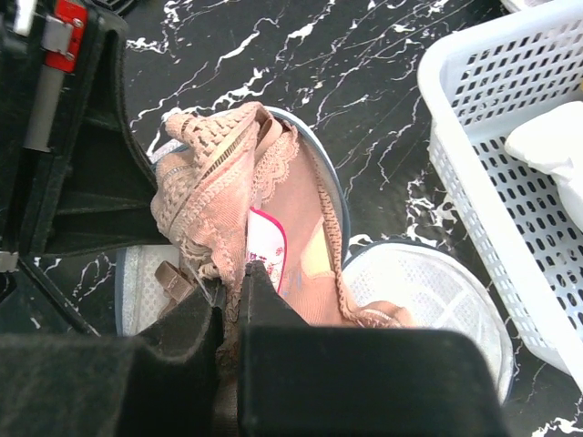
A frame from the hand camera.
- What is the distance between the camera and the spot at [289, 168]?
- 16 centimetres.
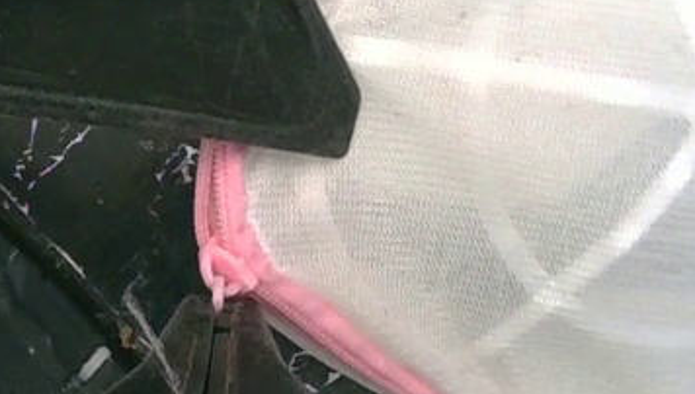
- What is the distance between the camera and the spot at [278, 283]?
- 14 centimetres.
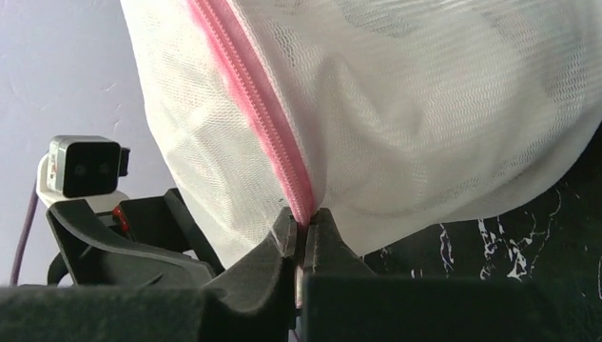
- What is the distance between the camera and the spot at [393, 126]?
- 13 centimetres.
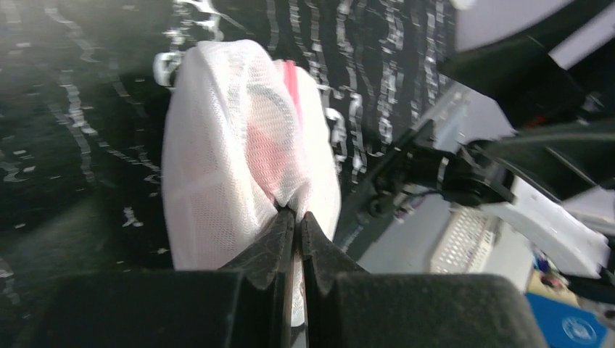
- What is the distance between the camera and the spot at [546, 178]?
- 21 centimetres.
